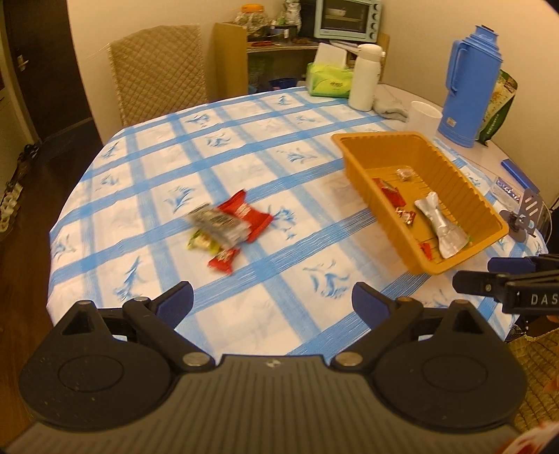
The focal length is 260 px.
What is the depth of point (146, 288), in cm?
29.0
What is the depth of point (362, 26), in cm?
111.4
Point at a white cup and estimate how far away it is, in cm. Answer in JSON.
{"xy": [423, 120], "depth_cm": 49.2}
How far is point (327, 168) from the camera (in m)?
0.452
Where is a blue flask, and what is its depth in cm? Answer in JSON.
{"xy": [461, 112], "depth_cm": 52.1}
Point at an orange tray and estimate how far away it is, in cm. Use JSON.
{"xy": [371, 155], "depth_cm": 43.7}
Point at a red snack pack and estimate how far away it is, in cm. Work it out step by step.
Pixel: (236, 207)
Opposite edges: (232, 196), (262, 231)
Apparent size = √((262 - 232)² + (231 - 196)²) = 46 px
Real size ≈ 6.3 cm
Depth = focal length × real size / apparent size = 260 × 6.3 / 46 = 35.6 cm
